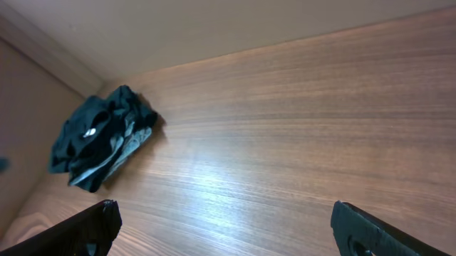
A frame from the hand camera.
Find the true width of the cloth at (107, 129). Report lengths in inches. 10.4 in
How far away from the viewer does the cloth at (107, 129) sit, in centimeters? 55.5 cm
